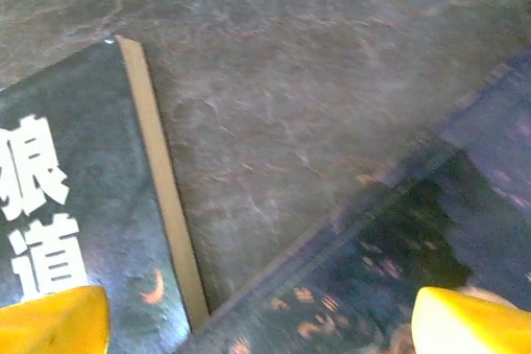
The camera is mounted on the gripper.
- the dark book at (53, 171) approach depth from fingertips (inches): 3.9
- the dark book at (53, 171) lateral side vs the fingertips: left
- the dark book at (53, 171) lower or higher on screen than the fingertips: higher
